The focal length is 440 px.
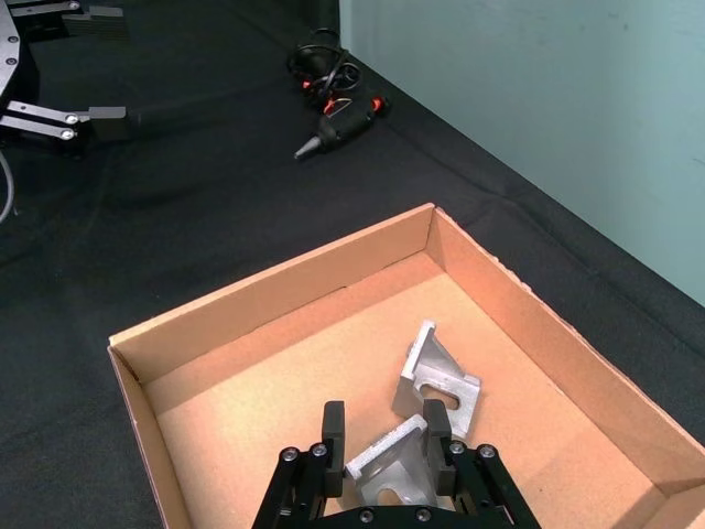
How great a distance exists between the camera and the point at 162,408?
0.734 feet

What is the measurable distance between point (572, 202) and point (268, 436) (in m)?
0.600

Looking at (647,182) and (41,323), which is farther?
(647,182)

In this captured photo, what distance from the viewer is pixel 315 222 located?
322 millimetres

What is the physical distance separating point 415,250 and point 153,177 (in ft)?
0.710

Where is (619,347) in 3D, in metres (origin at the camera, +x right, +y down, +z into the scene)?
(0.163, 0.050, 0.262)

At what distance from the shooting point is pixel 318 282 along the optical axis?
26.4 cm

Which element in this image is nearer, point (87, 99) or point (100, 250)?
point (100, 250)

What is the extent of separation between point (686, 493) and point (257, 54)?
531mm

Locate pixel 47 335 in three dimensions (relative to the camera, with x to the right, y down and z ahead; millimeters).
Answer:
(-176, 41, 249)

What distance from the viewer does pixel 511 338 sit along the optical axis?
261 millimetres

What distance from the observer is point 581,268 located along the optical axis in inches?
11.85

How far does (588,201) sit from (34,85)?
0.648 meters

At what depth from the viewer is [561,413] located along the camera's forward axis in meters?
0.232

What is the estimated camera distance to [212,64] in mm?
479

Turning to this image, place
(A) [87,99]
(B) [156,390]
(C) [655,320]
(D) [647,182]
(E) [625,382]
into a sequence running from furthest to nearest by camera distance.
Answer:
1. (D) [647,182]
2. (A) [87,99]
3. (C) [655,320]
4. (B) [156,390]
5. (E) [625,382]

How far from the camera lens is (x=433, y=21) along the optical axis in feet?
2.451

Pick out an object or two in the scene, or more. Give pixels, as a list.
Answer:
- silver metal angle iron (388, 454)
